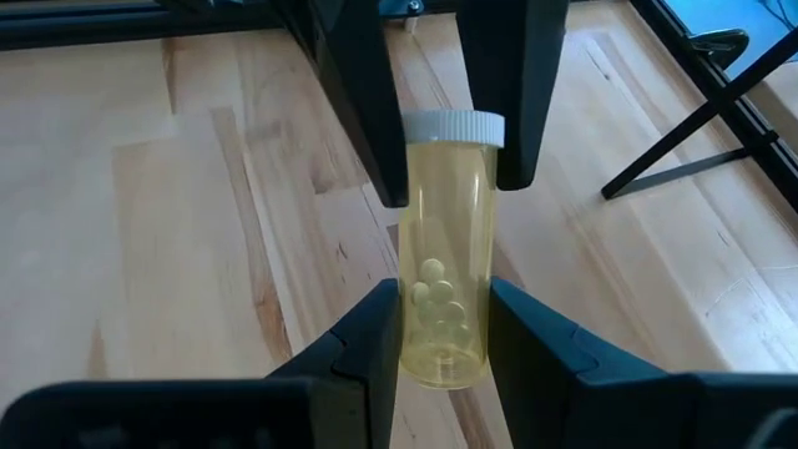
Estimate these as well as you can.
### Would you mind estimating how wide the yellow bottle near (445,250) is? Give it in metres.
0.023 metres

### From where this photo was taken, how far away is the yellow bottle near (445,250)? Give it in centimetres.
9.5 centimetres

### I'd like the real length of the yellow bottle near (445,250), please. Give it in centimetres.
6.4 centimetres

